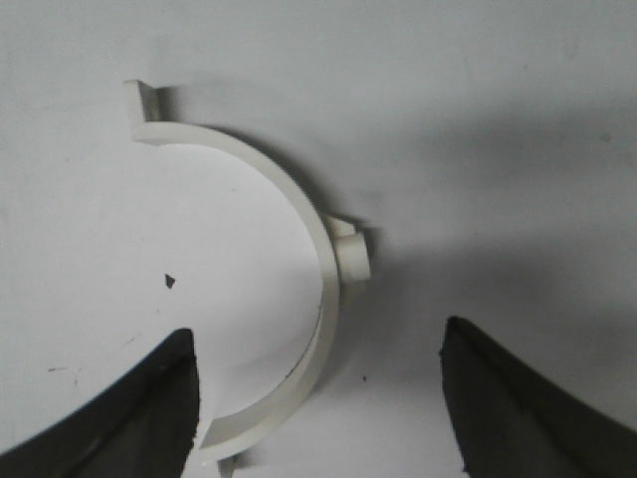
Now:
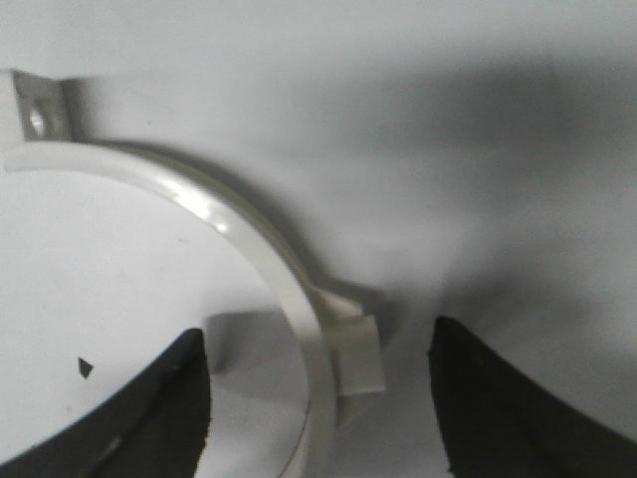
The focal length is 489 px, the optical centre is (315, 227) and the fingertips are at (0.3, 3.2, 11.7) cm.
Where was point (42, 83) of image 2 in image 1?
[149, 89]
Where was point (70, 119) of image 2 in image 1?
[161, 112]
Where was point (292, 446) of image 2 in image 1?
[310, 334]
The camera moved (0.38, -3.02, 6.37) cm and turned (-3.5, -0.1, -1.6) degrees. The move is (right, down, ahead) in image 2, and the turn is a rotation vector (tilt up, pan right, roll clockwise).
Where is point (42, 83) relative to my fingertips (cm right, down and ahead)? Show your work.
Match in image 1: (149, 89)
Lens distortion: small
With the camera's turn undone = (149, 89) rotated by (3.5, 0.1, 1.6) degrees = (151, 52)
Disparity in x = 151 - 42 = 109 px
Pixels from centre = 151 - 315 = -164 px
Depth = (focal length · move right - pixels from centre · move ahead) / disparity = (489 · 0.38 - (-164) · 6.37) / 109 = (185.82 - (-1044.68)) / 109 = 1230.5 / 109 = 11.3 cm
Right of the camera = (x - centre x) · depth / focal length = (42 - 315) · 11.3 / 489 = -6.3 cm
Down from the camera = (y - centre y) · depth / focal length = (83 - 227) · 11.3 / 489 = -3.3 cm
Offset = (right, down, depth) - fingertips = (-6.3, -3.3, 11.3) - (0.3, 3.2, 11.7) = (-6.6, -6.5, -0.4) cm
If I closed now, would that point be between the fingertips? no
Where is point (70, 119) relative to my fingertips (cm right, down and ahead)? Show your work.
Match in image 1: (161, 112)
Lens distortion: small
With the camera's turn undone = (161, 112) rotated by (3.5, 0.1, 1.6) degrees = (163, 76)
Disparity in x = 163 - 70 = 93 px
Pixels from centre = 163 - 315 = -152 px
Depth = (focal length · move right - pixels from centre · move ahead) / disparity = (489 · 0.38 - (-152) · 6.37) / 93 = (185.82 - (-968.24)) / 93 = 1154.06 / 93 = 12.4 cm
Right of the camera = (x - centre x) · depth / focal length = (70 - 315) · 12.4 / 489 = -6.2 cm
Down from the camera = (y - centre y) · depth / focal length = (119 - 227) · 12.4 / 489 = -2.7 cm
Offset = (right, down, depth) - fingertips = (-6.2, -2.7, 12.4) - (0.3, 3.2, 11.7) = (-6.5, -5.9, 0.7) cm
If I closed now, would that point be between the fingertips? no
